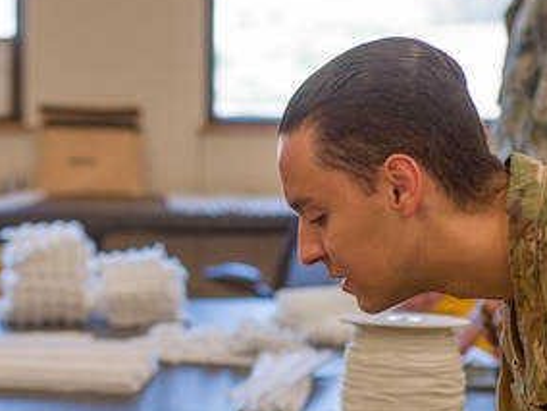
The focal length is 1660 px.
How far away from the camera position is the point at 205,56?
19.6ft

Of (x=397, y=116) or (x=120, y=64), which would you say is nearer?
(x=397, y=116)

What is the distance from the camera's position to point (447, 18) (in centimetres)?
614

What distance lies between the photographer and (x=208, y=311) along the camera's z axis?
4.07 meters

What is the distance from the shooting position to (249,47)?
240 inches

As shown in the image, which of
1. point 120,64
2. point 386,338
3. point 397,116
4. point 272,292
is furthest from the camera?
point 120,64

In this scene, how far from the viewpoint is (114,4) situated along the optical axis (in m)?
5.94

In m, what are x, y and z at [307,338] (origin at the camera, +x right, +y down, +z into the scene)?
(0.07, 0.29, 3.60)

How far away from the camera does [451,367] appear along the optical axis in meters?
2.09

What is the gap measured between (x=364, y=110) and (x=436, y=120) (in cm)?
6

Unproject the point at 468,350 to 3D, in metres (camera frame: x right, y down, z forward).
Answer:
(0.39, 0.29, 3.36)

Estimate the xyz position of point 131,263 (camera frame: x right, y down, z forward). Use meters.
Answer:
(-0.33, 0.13, 3.85)

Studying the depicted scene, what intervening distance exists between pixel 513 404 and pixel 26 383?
5.46ft

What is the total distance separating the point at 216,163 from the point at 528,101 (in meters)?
2.50

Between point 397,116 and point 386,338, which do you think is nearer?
point 397,116

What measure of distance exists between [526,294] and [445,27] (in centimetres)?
482

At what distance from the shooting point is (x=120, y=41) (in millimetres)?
5965

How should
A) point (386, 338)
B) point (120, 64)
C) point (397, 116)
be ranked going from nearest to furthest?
point (397, 116) < point (386, 338) < point (120, 64)

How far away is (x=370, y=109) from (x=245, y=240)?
398cm

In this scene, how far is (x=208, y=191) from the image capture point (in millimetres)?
6021

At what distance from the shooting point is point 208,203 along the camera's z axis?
5.60 metres

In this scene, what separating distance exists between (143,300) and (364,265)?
7.68 ft
